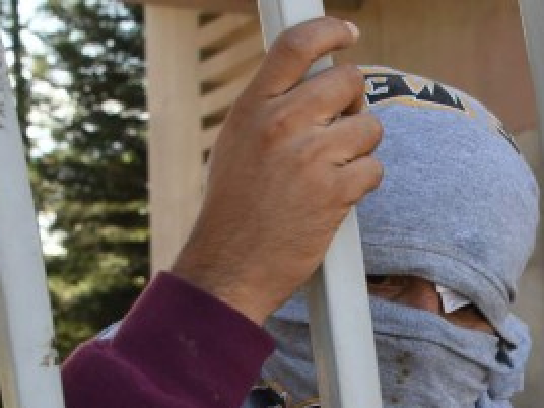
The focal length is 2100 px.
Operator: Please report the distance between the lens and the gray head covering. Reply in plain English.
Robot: 1.6 meters from the camera.
